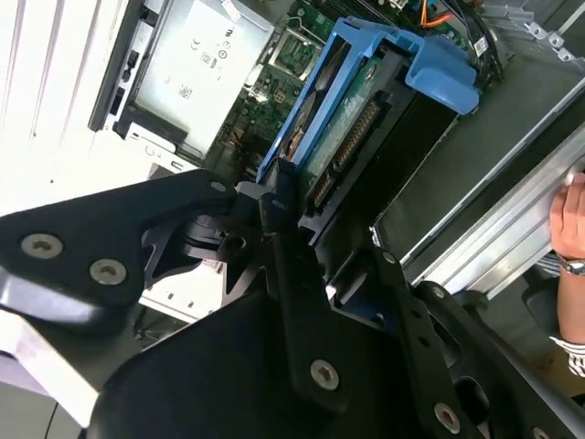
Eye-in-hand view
> Find which of pixel (314, 118) and the blue-framed disk near (366, 119) lies farther from the camera.
pixel (314, 118)
> Find which of pixel (85, 46) and pixel (73, 230) lies farther from the camera.
pixel (85, 46)
> Find which of pixel (498, 167) and pixel (520, 252) lies farther from the camera.
pixel (520, 252)
